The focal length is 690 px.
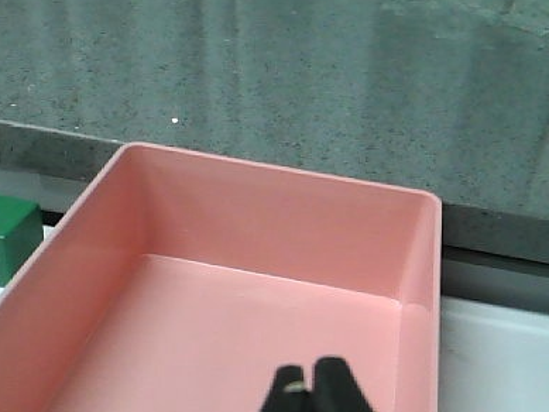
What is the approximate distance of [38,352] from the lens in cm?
42.1

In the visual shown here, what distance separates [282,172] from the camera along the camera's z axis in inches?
20.08

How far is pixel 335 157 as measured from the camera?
552 mm

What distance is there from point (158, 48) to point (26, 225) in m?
0.245

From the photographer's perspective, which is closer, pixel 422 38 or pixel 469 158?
pixel 469 158

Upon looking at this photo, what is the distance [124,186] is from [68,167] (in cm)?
6.9

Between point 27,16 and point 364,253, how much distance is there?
1.434 ft

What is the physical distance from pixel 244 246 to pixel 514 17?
1.787 ft

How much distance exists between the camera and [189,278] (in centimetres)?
55.1

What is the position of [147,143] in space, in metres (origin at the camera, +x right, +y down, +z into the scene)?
(-0.094, -0.047, 0.525)

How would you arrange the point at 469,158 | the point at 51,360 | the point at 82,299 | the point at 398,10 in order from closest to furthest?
the point at 51,360
the point at 82,299
the point at 469,158
the point at 398,10

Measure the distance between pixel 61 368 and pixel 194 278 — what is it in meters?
0.131

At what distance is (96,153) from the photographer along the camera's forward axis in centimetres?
54.6

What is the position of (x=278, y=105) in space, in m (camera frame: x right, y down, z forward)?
(0.004, -0.089, 0.619)

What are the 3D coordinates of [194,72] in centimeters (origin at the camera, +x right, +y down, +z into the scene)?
(-7.5, -12.4, 65.7)

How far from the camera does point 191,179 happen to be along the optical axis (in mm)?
527

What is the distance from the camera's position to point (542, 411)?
475 mm

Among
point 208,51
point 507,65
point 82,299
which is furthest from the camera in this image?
point 507,65

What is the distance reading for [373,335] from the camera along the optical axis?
20.29 inches

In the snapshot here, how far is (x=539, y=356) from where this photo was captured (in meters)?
0.518

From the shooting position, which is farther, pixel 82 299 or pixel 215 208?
pixel 215 208

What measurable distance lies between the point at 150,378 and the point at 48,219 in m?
0.201

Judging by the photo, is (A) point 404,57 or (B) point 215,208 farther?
(A) point 404,57
